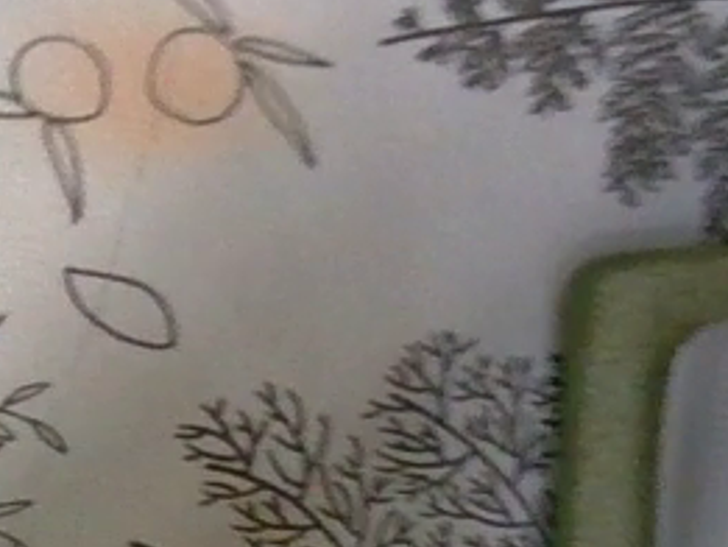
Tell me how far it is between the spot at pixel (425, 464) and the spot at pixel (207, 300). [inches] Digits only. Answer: 1.0
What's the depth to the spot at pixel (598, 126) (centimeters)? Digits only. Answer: 8.9
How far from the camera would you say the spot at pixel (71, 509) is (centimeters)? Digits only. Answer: 8.4
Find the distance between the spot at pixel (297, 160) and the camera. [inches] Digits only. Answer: 3.2
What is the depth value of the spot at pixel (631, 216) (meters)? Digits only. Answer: 0.092
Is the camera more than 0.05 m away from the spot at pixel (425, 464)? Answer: Yes.
